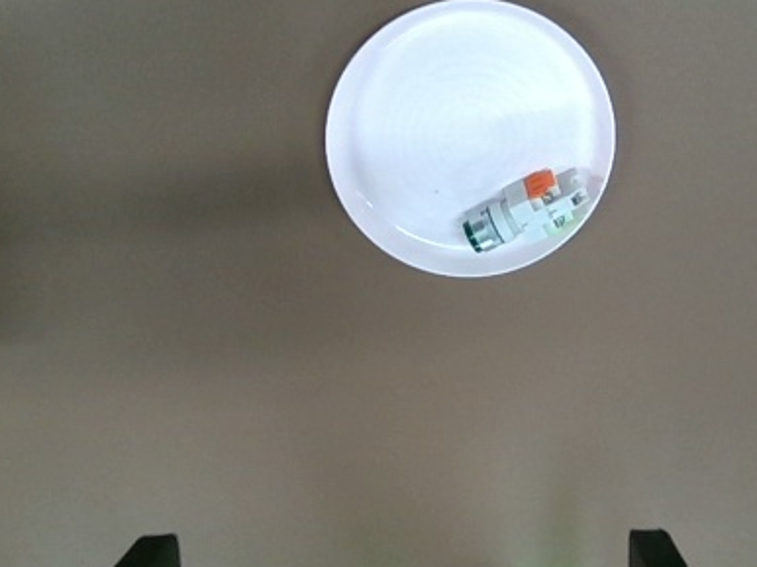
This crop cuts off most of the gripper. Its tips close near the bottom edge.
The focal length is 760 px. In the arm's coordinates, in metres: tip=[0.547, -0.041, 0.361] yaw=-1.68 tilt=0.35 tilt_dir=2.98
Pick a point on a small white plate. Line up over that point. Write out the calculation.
Small white plate: at (471, 95)
Going straight down, the gripper lands at: (442, 106)
Error right in the picture ≈ 0.019 m
Error up in the picture ≈ 0.007 m
Picture right, in the arm's axes = (cos(yaw), sin(yaw)) = (cos(-1.68), sin(-1.68)) = (-0.109, -0.994)
Picture up, in the arm's axes = (-sin(yaw), cos(yaw)) = (0.994, -0.109)
Move = error right × picture right + error up × picture up = 0.019 × (-0.109, -0.994) + 0.007 × (0.994, -0.109) = (0.005, -0.020) m
New position = tip + move = (0.547, -0.041) + (0.005, -0.020) = (0.552, -0.061) m
Distance to move = √(0.005² + (-0.020)²) = 0.021 m
Lined up to begin with (within 0.02 m)? 0.021 ≥ 0.02, so no
